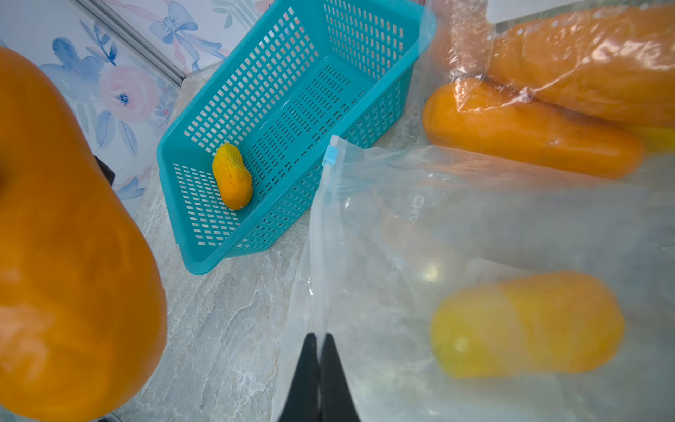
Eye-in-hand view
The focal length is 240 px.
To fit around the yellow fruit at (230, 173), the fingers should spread 0.052m.
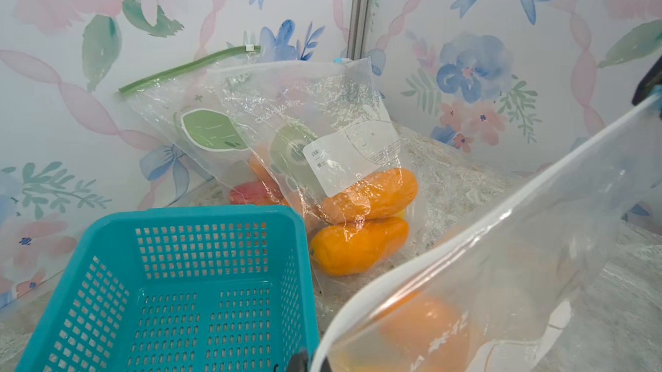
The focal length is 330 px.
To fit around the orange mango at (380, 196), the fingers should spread 0.055m.
